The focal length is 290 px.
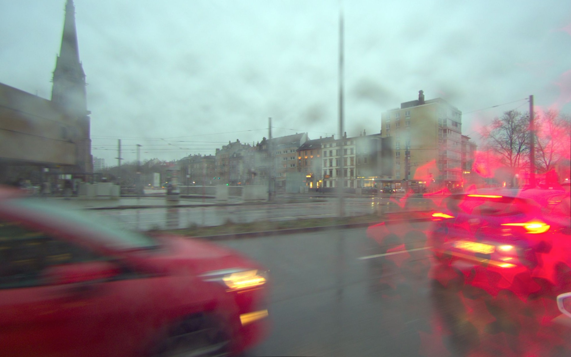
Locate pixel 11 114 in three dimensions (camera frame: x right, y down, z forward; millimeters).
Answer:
(-18668, -4300, 19779)

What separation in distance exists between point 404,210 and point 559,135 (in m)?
16.9

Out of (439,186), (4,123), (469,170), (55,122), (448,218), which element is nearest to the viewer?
(448,218)

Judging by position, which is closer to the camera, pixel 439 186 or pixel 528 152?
pixel 528 152

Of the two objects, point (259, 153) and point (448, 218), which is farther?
point (259, 153)

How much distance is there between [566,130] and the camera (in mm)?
21796

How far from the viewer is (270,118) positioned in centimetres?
2607

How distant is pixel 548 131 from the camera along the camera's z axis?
73.7ft

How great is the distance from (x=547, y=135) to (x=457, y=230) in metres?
25.2

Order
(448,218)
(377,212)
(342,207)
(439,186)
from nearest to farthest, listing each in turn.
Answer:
1. (448,218)
2. (342,207)
3. (377,212)
4. (439,186)

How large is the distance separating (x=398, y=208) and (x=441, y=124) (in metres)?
76.1

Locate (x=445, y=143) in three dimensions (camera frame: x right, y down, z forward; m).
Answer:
(42.62, -9.64, 79.12)

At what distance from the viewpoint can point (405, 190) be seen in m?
43.1

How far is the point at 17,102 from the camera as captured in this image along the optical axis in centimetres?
2023

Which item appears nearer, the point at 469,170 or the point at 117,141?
the point at 117,141

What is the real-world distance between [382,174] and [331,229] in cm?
487

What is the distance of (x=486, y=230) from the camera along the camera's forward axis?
14.4 ft

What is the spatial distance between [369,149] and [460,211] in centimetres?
851

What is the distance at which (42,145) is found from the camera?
22.3m

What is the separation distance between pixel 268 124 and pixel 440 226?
22386 mm

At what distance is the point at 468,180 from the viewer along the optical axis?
2396 inches

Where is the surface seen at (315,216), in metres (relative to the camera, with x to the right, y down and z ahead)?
(1.10, 1.34, 11.40)

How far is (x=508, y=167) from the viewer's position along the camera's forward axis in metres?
74.6
